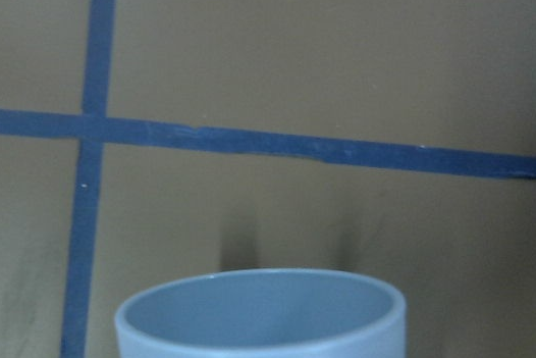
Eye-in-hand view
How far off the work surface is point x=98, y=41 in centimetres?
0.0 centimeters
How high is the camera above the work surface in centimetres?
18.7 centimeters
